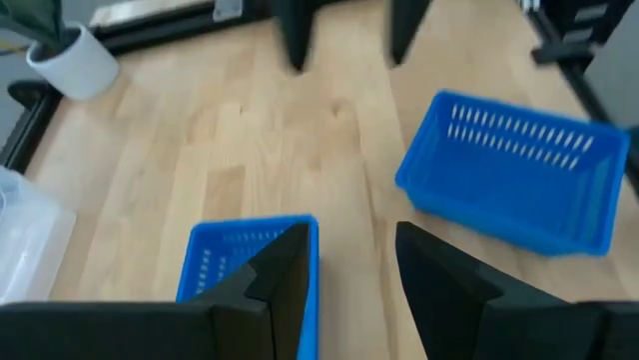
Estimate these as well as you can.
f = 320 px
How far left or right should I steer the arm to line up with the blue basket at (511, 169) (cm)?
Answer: right 17.2 cm
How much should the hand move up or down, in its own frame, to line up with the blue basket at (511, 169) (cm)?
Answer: down 3.8 cm
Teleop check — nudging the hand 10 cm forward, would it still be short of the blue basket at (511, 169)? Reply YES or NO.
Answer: YES
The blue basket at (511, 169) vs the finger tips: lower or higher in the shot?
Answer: higher
